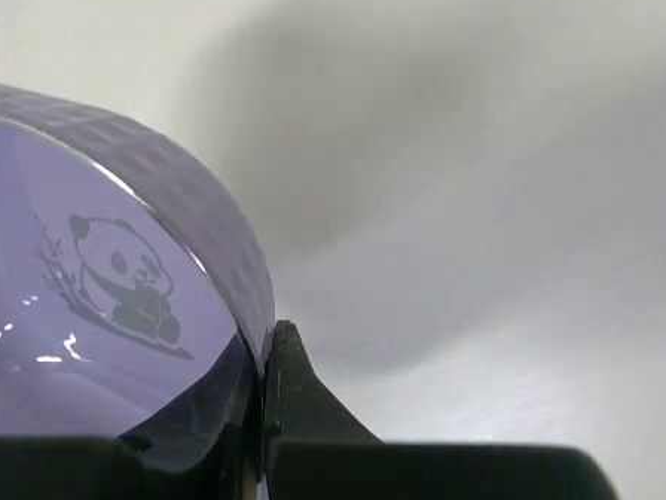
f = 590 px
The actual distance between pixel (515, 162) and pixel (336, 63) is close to 8.0 centimeters.
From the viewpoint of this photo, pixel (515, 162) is 22.4 centimeters away.
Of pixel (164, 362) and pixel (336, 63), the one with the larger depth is pixel (336, 63).
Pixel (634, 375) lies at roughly 22.7 centimeters from the camera.
